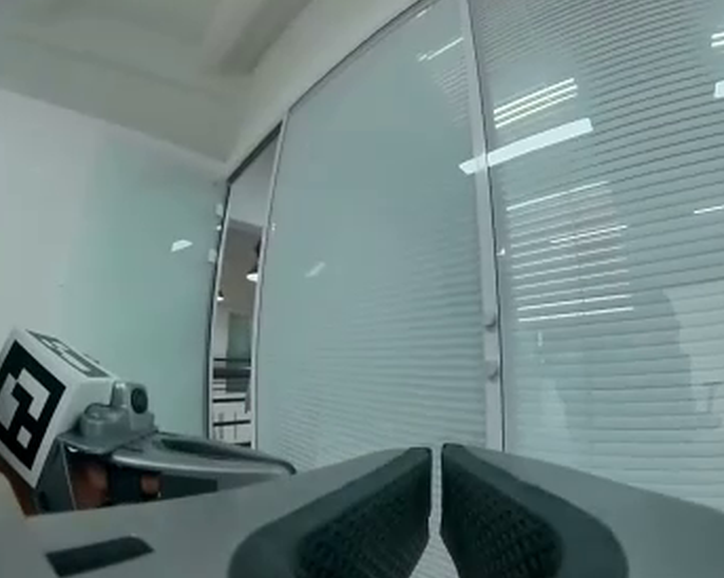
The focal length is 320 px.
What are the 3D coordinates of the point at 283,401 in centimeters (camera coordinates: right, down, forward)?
(-29.5, 40.9, 115.7)

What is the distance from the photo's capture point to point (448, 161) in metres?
0.74

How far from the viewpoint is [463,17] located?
78.9 centimetres

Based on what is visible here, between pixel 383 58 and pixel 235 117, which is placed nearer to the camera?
pixel 383 58

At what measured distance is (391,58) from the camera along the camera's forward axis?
1.03 metres

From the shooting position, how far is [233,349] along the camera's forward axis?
7.245ft

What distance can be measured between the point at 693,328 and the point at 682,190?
232 mm

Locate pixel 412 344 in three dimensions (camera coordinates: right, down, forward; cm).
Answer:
(11.6, 13.2, 73.4)

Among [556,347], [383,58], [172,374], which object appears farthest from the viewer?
[172,374]

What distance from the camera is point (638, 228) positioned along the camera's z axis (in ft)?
1.31

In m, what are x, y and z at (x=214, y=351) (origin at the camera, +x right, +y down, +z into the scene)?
(-1.004, 0.410, 2.134)

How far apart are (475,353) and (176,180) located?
237.2 centimetres

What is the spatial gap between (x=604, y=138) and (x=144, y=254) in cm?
239.8

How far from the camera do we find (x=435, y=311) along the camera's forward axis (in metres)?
0.70

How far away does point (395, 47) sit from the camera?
1027mm

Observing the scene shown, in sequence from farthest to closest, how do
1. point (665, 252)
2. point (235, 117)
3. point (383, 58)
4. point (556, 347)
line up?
point (235, 117) → point (383, 58) → point (556, 347) → point (665, 252)

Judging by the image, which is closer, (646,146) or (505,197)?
(646,146)

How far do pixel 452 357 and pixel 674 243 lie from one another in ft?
1.56

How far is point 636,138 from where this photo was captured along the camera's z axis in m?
0.41

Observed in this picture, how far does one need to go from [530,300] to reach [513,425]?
0.24 meters

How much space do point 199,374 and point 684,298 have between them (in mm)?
2429

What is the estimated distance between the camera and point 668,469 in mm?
304

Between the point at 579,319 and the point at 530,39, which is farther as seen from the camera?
the point at 530,39
